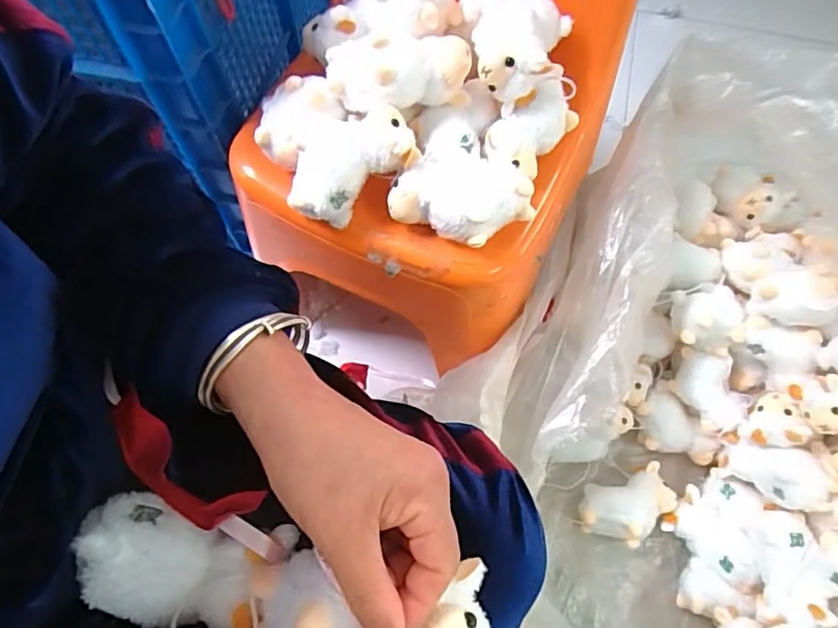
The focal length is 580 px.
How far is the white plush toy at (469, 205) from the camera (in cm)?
52.8
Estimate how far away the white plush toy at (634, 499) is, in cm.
74.0
